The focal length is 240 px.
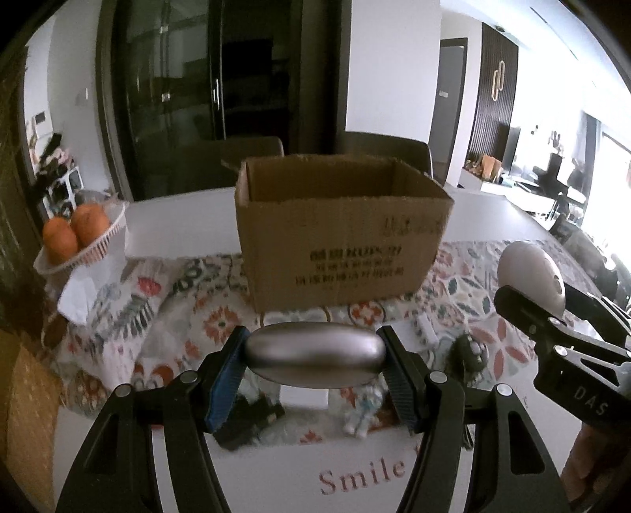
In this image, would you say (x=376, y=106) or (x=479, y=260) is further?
(x=376, y=106)

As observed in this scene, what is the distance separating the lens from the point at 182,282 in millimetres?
330

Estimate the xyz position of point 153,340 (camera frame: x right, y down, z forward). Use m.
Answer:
(-0.203, 0.092, 0.251)

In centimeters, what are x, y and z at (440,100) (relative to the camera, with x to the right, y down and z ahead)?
(189.6, -249.6, 259.5)

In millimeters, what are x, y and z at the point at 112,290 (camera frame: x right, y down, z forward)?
(-244, 27, 220)

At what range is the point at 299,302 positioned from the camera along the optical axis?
28.2cm

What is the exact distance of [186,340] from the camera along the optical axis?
0.258 m

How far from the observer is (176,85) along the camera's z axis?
969mm

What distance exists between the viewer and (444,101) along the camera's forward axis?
2.520 metres

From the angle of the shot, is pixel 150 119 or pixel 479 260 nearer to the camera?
pixel 479 260

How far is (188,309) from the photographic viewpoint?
0.295 metres

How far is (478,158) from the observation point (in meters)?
2.140

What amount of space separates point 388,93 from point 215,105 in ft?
3.351

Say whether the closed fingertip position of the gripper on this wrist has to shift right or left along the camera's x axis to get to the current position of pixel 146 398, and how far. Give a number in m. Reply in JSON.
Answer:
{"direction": "left", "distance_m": 0.057}

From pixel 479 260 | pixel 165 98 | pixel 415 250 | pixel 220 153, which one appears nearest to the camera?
pixel 415 250

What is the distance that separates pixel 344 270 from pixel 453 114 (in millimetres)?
3337

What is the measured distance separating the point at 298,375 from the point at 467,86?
3213mm

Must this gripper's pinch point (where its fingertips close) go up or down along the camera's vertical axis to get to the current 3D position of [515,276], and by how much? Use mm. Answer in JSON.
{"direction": "up", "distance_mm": 30}

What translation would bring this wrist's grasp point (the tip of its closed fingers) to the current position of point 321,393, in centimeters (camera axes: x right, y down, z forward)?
(0.8, 7.9, 7.1)

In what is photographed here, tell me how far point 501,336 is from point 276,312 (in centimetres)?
32.4

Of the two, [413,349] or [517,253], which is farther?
[413,349]

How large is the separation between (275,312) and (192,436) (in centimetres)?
25.1

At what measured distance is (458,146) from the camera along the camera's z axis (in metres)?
2.266

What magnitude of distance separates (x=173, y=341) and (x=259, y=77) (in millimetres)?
1521

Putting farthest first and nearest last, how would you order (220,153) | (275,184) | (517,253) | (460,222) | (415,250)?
(220,153)
(460,222)
(275,184)
(415,250)
(517,253)

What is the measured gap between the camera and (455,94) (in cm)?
226.2

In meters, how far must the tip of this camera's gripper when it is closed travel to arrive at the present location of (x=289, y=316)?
0.167
